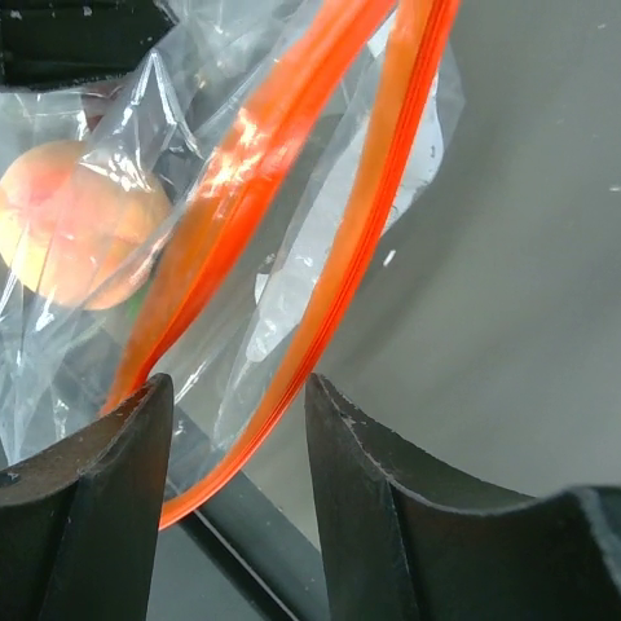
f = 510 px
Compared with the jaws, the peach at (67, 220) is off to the left.
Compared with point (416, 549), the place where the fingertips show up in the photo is higher.
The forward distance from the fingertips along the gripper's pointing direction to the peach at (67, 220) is 7.7 centimetres.
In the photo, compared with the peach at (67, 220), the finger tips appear lower.
